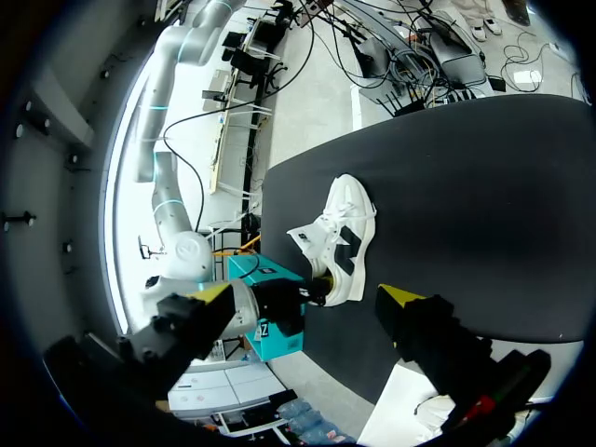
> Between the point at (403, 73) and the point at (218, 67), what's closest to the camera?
The point at (403, 73)
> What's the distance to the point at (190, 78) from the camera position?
Approximately 2580 mm
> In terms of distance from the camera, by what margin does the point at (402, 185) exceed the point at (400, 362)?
Approximately 160 mm
